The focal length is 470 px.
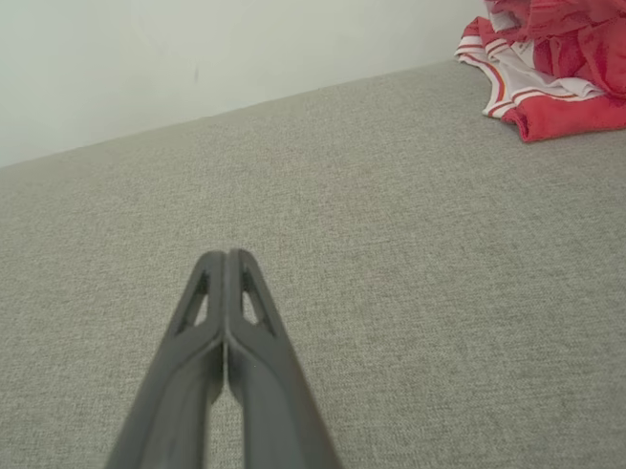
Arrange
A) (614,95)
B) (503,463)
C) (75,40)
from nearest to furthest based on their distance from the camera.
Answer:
(503,463)
(614,95)
(75,40)

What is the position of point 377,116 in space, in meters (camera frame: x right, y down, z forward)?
(0.046, -0.086, 0.349)

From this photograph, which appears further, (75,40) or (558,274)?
(75,40)

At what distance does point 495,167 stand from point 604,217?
0.191 ft

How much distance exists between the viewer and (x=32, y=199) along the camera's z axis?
34.8cm

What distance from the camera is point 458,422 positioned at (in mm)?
175

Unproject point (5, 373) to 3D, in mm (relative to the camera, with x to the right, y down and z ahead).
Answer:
(-151, 69, 216)

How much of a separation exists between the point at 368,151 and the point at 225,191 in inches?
3.73

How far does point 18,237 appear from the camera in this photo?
303mm

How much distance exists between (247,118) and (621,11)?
257 millimetres

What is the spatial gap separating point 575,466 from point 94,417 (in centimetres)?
17.6

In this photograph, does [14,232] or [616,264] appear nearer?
[616,264]

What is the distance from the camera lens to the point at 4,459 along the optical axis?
185 mm

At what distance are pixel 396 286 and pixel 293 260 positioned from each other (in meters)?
0.052

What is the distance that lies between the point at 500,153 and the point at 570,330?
0.123 meters

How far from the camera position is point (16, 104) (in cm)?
56.5

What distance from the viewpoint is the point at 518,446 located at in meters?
0.167

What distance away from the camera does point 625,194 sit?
9.56 inches

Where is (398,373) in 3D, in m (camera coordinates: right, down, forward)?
(0.032, 0.053, 0.191)

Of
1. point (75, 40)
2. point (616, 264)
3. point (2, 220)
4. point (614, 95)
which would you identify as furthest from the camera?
point (75, 40)

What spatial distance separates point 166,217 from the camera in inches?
11.37

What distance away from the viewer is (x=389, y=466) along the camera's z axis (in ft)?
0.549

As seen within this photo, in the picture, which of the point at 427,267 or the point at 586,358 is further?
the point at 427,267
